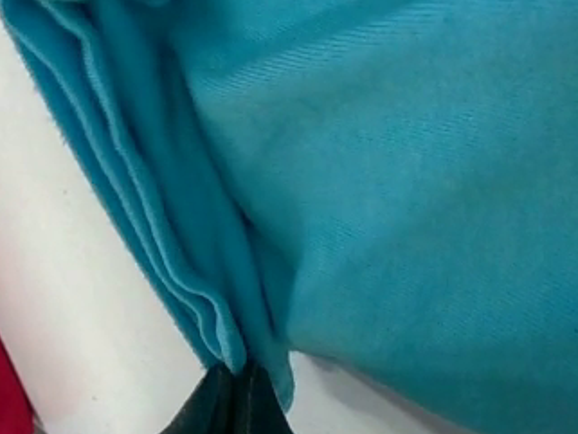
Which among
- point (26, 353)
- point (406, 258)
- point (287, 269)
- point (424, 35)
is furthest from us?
point (26, 353)

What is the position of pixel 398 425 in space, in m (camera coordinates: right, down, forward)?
(0.023, 0.044, 0.146)

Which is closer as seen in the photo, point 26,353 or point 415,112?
point 415,112

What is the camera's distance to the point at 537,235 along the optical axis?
0.095 metres

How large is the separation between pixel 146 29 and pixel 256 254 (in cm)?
4.8

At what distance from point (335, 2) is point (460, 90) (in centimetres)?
2.3

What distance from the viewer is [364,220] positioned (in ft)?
0.388

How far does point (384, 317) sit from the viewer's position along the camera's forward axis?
0.399 ft

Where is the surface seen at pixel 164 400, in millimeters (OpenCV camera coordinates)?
(-45, 66, 249)

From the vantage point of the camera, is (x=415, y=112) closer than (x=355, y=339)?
Yes

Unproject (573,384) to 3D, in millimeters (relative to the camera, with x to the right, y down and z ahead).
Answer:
(40, 23, 98)

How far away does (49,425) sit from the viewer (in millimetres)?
448

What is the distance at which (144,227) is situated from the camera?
135 millimetres

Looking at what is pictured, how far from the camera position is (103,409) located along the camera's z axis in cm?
32.2

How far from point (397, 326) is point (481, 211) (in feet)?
0.095

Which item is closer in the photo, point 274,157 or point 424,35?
point 424,35

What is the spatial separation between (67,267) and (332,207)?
0.175 m

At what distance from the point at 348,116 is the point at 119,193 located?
0.048 metres

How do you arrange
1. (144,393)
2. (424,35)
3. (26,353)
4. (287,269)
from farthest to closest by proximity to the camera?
(26,353) > (144,393) > (287,269) > (424,35)

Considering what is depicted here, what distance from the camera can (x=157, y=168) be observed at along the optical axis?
134mm

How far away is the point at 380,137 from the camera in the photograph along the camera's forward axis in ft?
0.354

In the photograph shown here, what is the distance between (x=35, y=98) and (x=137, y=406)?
127 millimetres

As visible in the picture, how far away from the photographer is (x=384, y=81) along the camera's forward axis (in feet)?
0.334
